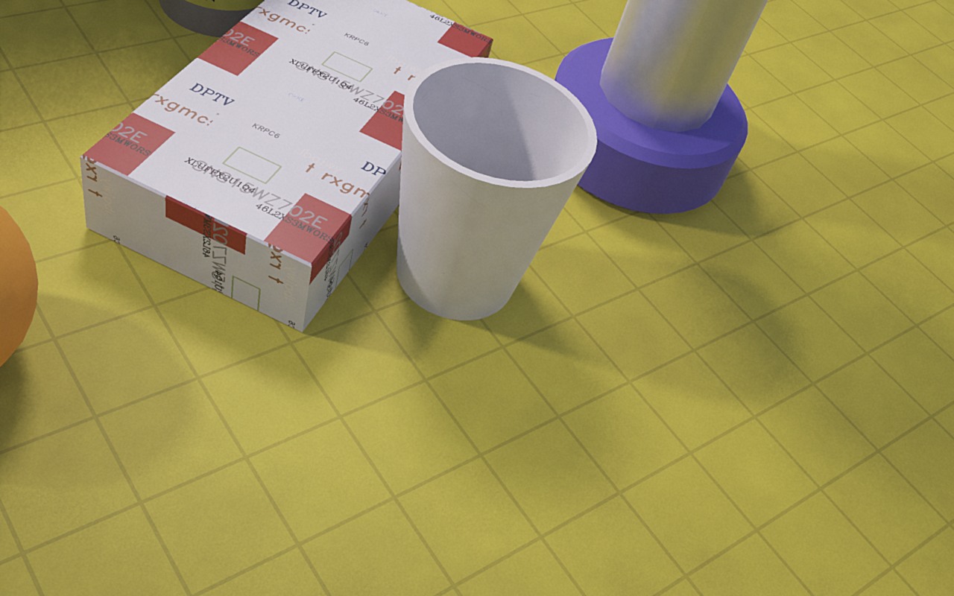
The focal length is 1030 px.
From the camera, how far is the spot at <139, 296>? In inches, please.
14.5 inches
Which is further into the scene, the cup near <469, 211> or the spot at <837, 320>?
the spot at <837, 320>
Which lies at a shorter distance from the camera: the box near <273, 150> or the spot at <742, 60>?
the box near <273, 150>
